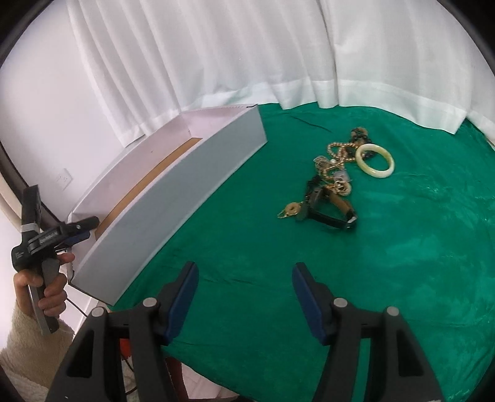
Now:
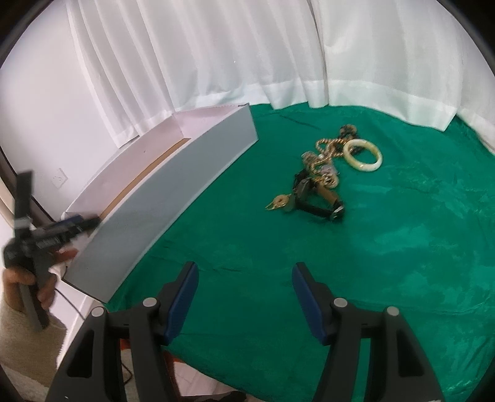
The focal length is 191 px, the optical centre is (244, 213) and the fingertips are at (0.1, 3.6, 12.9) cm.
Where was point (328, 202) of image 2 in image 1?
[341, 211]
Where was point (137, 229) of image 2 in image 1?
[144, 234]
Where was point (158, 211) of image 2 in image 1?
[165, 215]
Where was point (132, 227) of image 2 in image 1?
[139, 232]
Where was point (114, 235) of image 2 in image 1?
[121, 240]
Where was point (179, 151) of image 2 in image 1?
[189, 153]
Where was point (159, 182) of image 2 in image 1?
[167, 187]
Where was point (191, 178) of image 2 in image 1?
[200, 182]
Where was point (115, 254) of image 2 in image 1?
[121, 259]
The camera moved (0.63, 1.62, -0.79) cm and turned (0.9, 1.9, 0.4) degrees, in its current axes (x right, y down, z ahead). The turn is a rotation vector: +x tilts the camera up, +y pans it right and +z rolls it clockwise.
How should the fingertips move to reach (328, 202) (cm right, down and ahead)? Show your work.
Match in image 1: (341, 211)
Lens distortion: too large to triangulate
Depth ≈ 25.4 cm
Right of the camera ≈ 12.1 cm
Down from the camera ≈ -1.6 cm
Offset = (right, down, depth) − fingertips = (12.1, -1.6, 25.4) − (0.1, 3.6, 12.9) = (12.0, -5.2, 12.5) cm
Between the fingers? no
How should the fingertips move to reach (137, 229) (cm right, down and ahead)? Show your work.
Match in image 1: (144, 234)
Lens distortion: too large to triangulate
Depth ≈ 28.2 cm
Right of the camera ≈ -17.9 cm
Down from the camera ≈ 2.7 cm
Offset = (right, down, depth) − fingertips = (-17.9, 2.7, 28.2) − (0.1, 3.6, 12.9) = (-18.0, -0.9, 15.3) cm
Between the fingers? no
